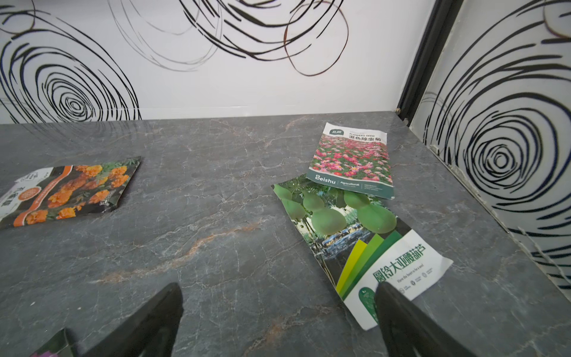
Q1. Which side of the green-fruit packet seen at x=349, y=228 do I put my fingers on to slide it farther from the gripper, left or right, in the camera view?
A1. left

Q2. From the camera's view, which side of the gripper, left or right, is the same side the green-fruit packet seen at x=349, y=228 is on?
A2. right

